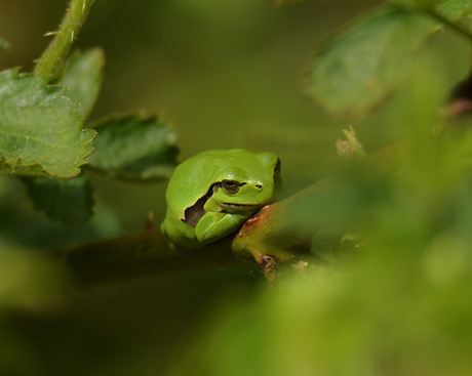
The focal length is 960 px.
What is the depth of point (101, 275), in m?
0.239
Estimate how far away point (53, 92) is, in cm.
21.0
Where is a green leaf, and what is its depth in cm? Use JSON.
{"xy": [366, 60], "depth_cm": 25.4}
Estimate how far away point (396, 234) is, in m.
0.152
